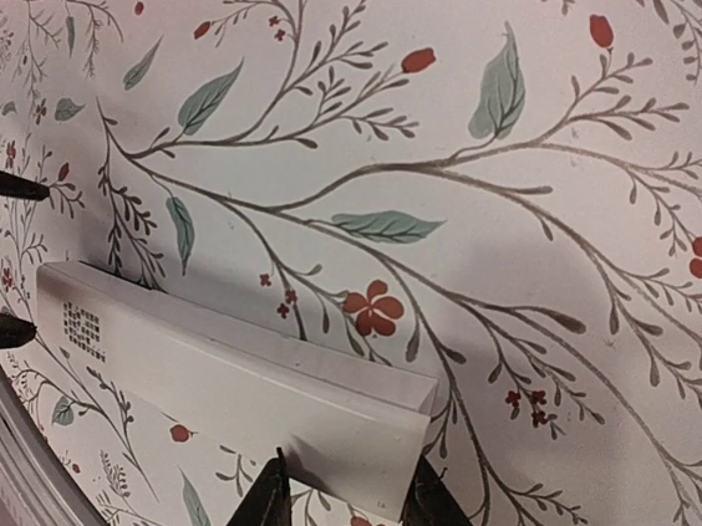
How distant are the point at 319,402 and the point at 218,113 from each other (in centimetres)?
9.6

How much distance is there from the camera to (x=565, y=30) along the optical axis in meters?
0.086

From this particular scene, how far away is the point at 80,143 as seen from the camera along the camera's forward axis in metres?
0.162

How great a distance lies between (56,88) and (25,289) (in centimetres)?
11.1

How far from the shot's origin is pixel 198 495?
0.458 ft

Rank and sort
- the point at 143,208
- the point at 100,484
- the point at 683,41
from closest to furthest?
the point at 683,41
the point at 143,208
the point at 100,484

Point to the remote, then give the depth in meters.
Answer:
(227, 378), 0.095 meters

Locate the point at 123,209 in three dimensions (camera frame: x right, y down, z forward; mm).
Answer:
(-88, -21, 148)

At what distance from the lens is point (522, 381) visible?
0.095 metres

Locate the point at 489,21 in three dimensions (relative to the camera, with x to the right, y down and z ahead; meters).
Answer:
(0.036, -0.062, 0.094)

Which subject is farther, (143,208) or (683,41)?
(143,208)

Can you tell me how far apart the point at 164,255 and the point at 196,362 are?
55 mm

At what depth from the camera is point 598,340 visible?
3.45 inches

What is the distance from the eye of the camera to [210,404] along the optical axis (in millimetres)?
98

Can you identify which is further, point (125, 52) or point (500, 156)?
point (125, 52)

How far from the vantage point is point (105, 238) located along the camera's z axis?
0.154 metres

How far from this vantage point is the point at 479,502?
99 millimetres

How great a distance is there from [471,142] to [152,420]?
0.488 feet
